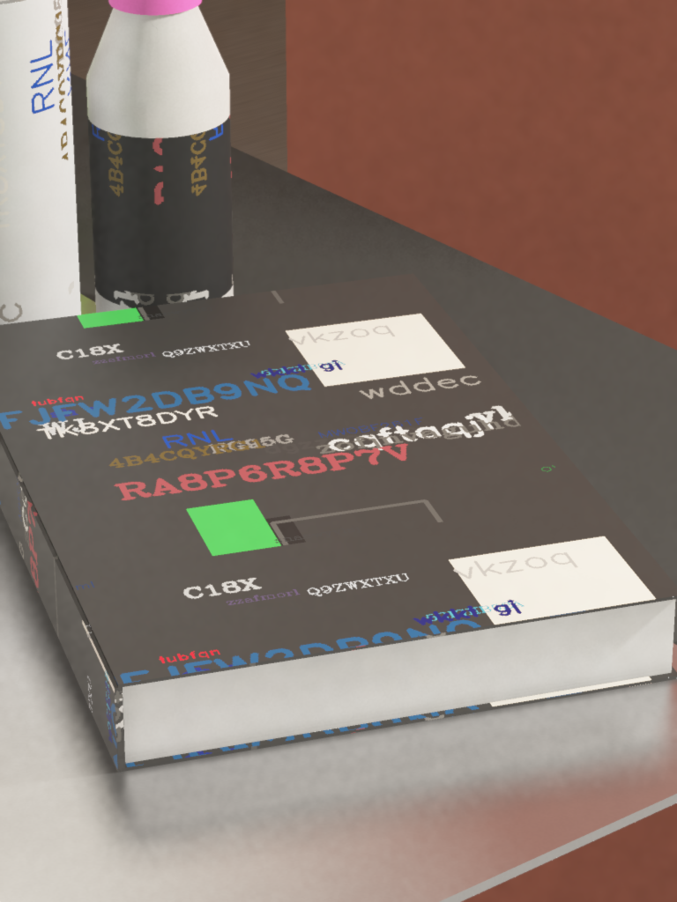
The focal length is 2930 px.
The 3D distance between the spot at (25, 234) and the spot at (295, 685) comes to 23.8 cm.
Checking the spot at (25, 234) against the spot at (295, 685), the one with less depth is the spot at (295, 685).
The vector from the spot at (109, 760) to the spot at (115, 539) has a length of 7.6 cm.
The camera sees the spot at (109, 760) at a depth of 75.3 cm.
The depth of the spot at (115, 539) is 80.5 cm.
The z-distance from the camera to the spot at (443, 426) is 86.8 cm.
